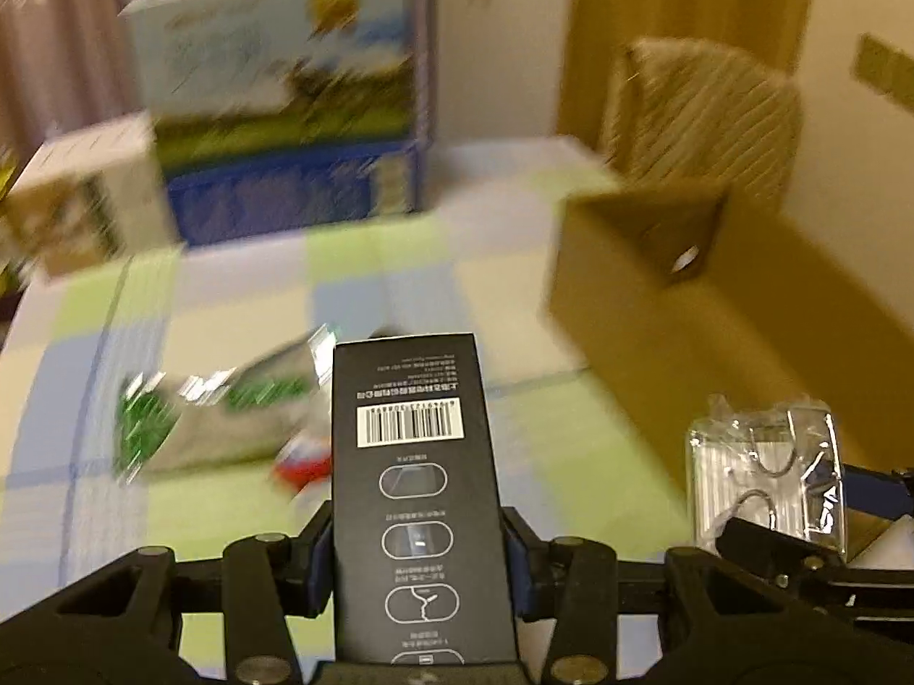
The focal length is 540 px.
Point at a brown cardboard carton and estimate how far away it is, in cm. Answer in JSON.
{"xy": [656, 330], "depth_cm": 34.4}
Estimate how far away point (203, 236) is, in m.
0.559
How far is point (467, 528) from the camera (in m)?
0.128
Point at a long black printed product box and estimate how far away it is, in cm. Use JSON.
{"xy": [422, 581], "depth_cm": 12.2}
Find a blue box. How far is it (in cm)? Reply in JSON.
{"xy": [298, 189], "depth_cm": 55.0}
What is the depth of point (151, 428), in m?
0.376
